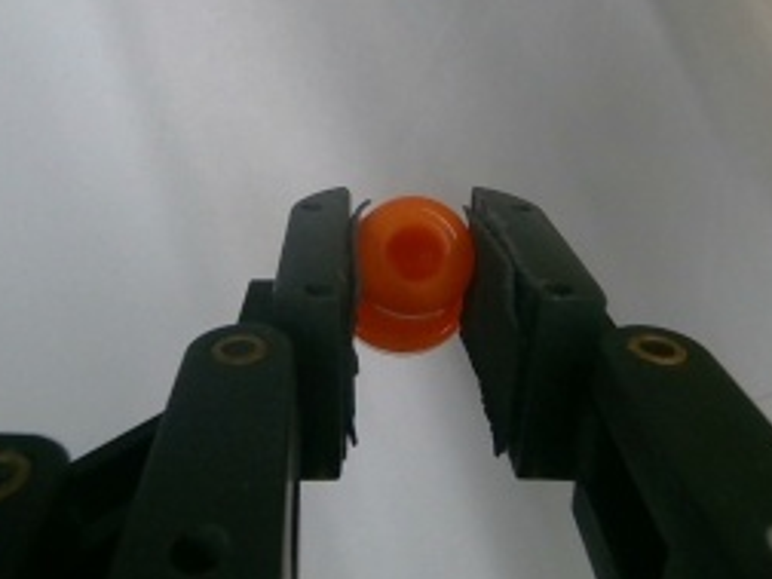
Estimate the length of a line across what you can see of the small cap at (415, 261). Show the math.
Real span ≈ 2.4 cm
Opposite edges: (415, 197), (415, 350)
Apparent span = 350 − 197 = 153 px
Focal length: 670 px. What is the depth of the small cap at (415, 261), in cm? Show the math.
Distance = focal length × real span ÷ apparent span = 670 × 2.4 ÷ 153 = 10.5 cm
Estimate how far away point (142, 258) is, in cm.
19.4
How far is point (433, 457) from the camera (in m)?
0.19
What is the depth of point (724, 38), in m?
0.20
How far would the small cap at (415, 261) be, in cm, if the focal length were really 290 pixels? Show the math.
Distance = focal length × real span ÷ apparent span = 290 × 2.4 ÷ 153 = 4.5 cm
